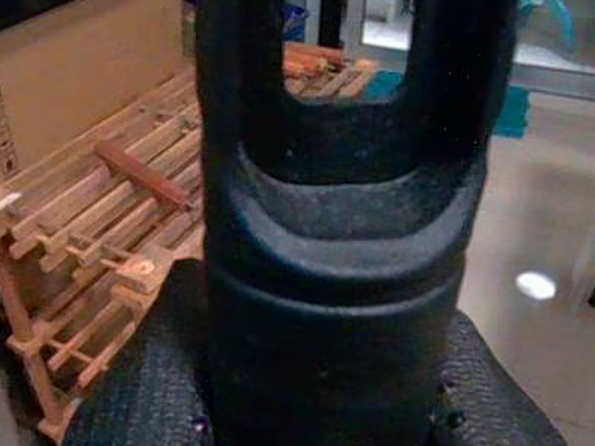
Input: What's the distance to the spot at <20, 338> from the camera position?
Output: about 74 cm
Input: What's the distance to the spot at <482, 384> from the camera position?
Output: about 7 cm
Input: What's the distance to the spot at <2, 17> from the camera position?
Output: about 64 cm
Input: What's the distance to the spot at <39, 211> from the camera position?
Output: about 64 cm
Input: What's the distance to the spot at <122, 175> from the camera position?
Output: about 71 cm
